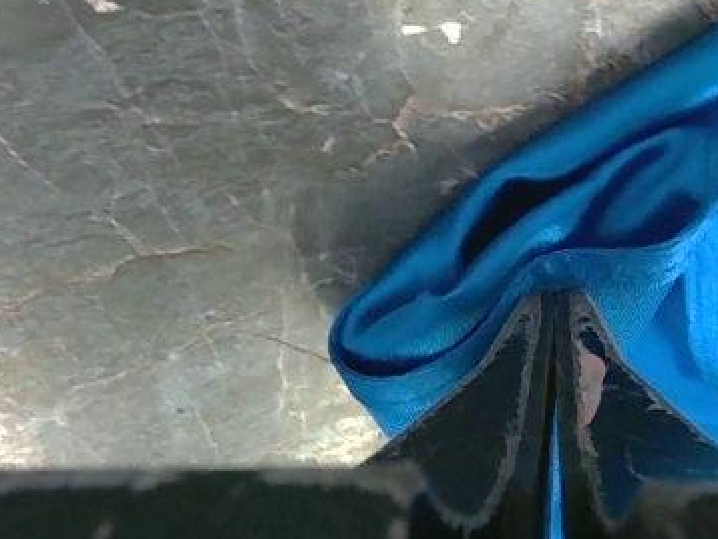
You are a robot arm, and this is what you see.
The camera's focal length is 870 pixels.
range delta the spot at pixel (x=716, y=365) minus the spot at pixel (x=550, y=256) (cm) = 3.2
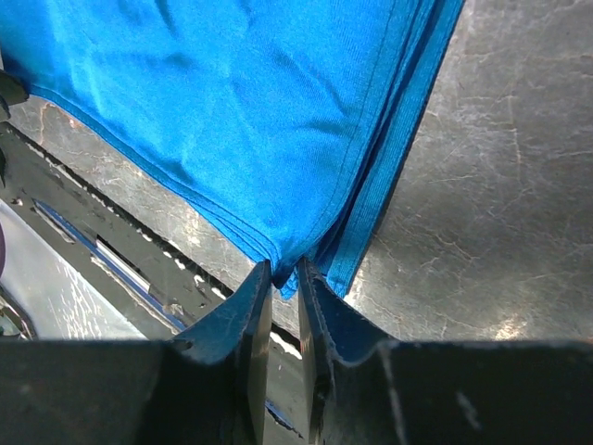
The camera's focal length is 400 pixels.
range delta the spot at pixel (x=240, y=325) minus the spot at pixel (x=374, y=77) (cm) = -2.9
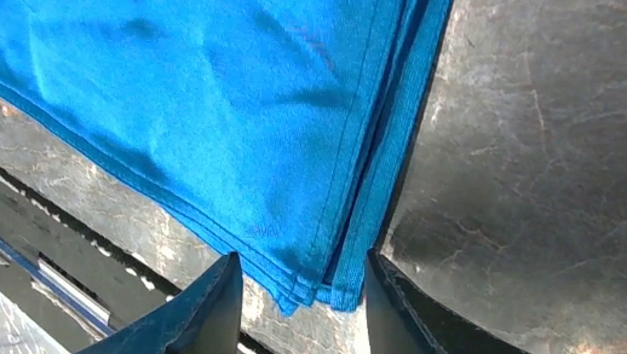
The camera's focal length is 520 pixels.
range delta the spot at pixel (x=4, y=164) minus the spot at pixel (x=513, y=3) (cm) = 18.6
